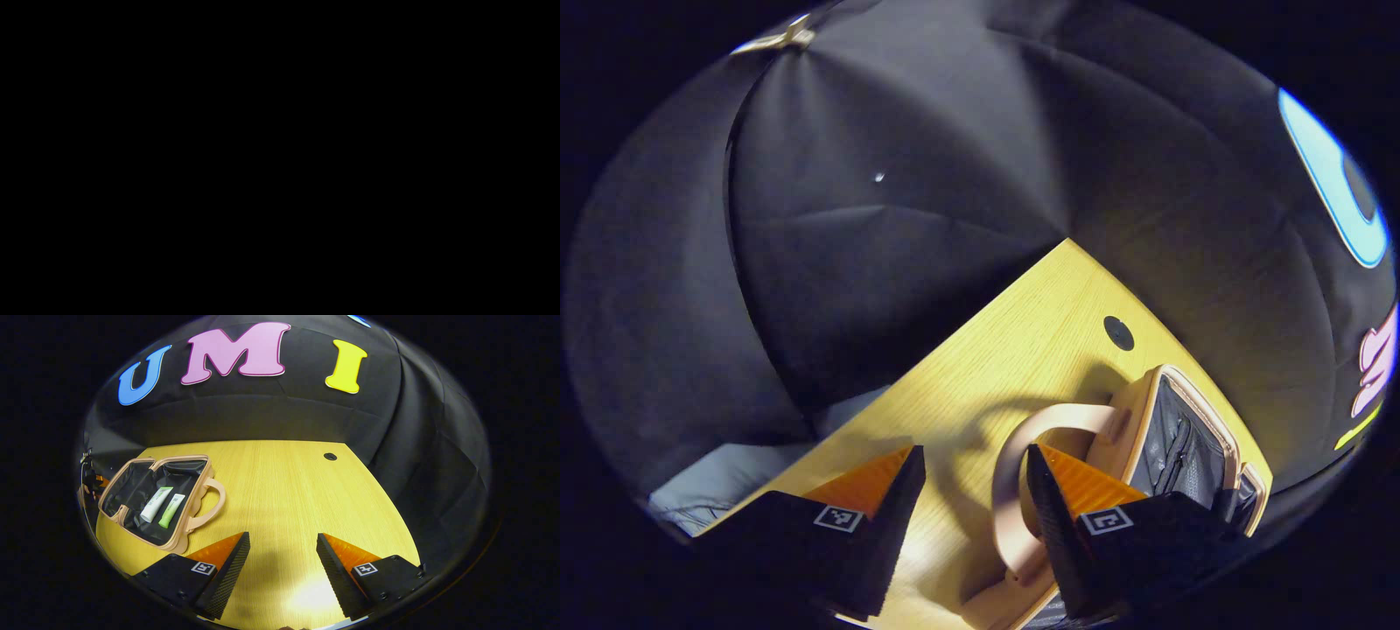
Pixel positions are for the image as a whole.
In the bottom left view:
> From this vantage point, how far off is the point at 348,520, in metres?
0.306 m, roughly.
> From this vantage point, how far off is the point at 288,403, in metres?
0.462 m, roughly.
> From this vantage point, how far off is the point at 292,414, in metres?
0.505 m, roughly.
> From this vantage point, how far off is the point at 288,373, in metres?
0.354 m, roughly.
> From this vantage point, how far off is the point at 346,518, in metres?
0.313 m, roughly.
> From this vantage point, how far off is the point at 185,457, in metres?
0.355 m, roughly.
